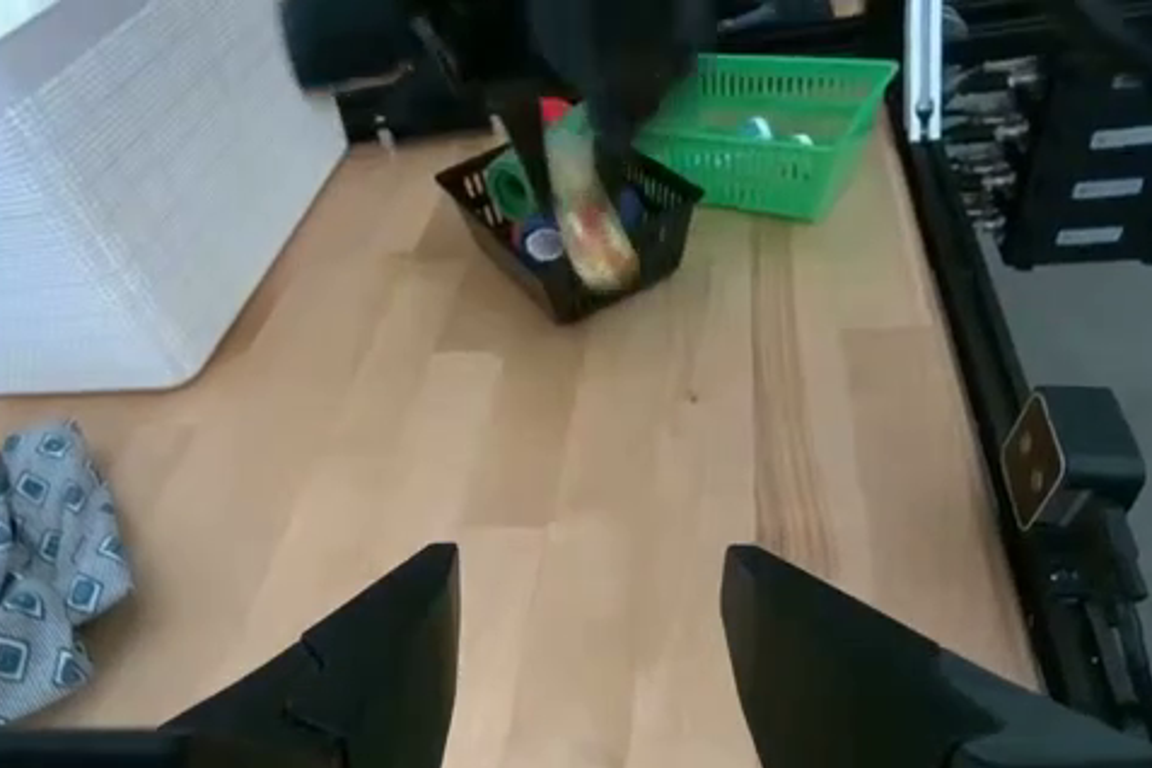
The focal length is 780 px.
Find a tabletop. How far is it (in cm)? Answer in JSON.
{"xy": [650, 460], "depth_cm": 38.8}
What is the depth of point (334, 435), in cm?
44.4
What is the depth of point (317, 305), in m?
0.534
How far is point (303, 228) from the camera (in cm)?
60.7
